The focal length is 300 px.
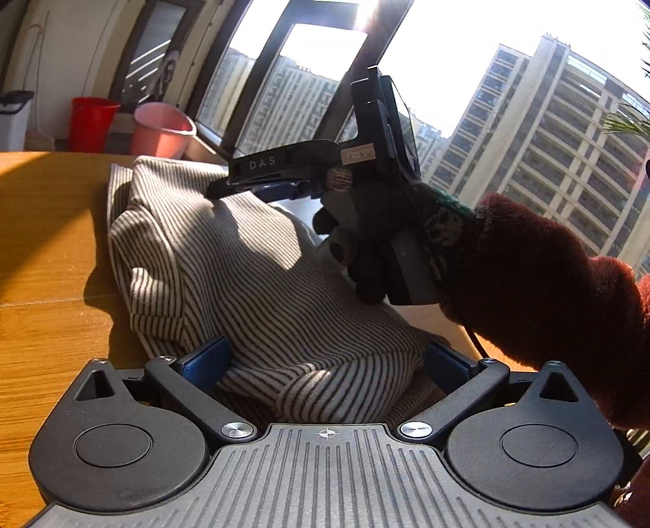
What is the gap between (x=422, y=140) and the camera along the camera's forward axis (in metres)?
0.94

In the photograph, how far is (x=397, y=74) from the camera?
3.128 ft
